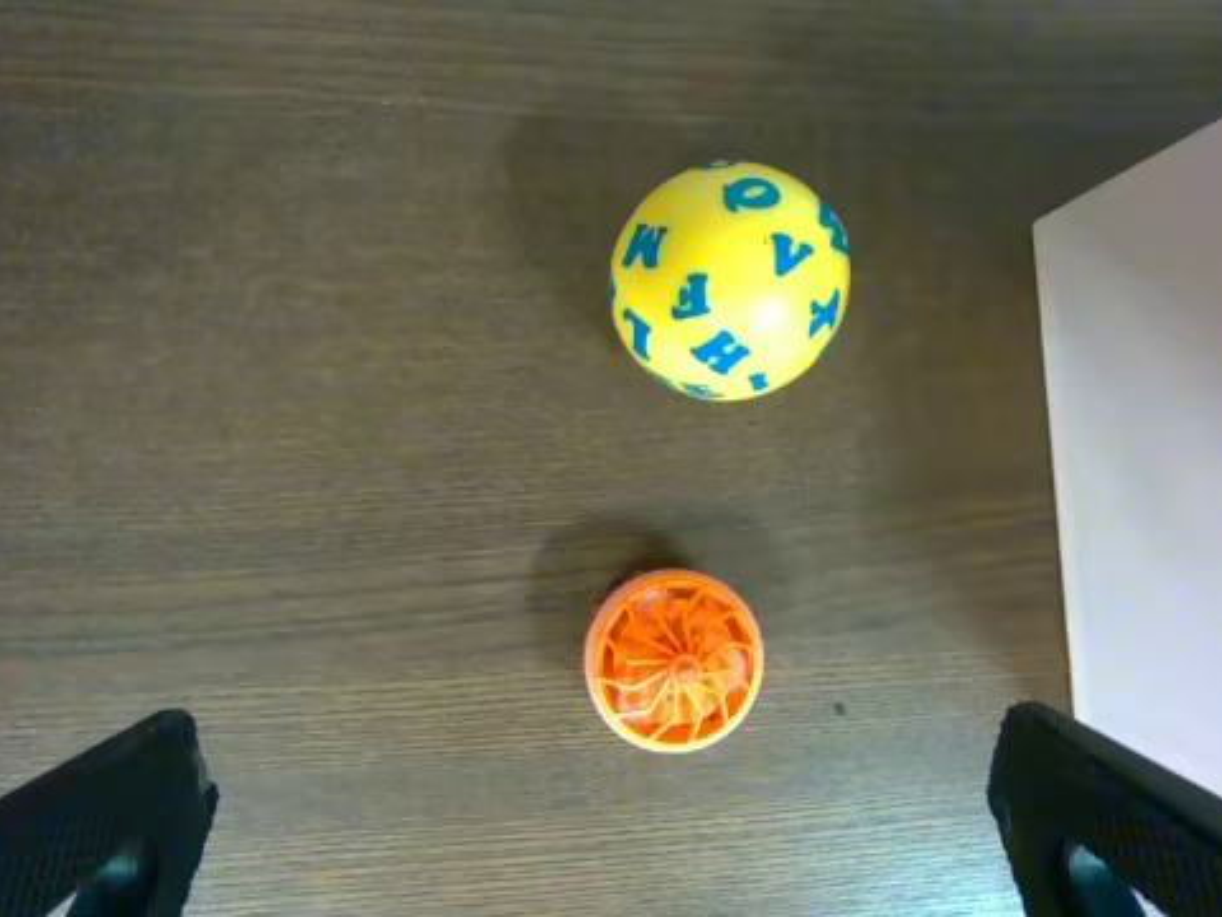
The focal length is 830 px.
[request] Ignore everything else; how wide is the yellow letter ball? Give it in cm. Number only.
[reply] 6.2
[request] gripper aperture needed for the orange disc? Give it in cm. Number only.
[reply] 5.1
[request] How far from the orange disc @ [675, 645] is the yellow letter ball @ [734, 243]? Give it in cm. Number only.
[reply] 11.0
[request] Depth to the yellow letter ball, please. Give it in cm. Number only.
[reply] 20.5
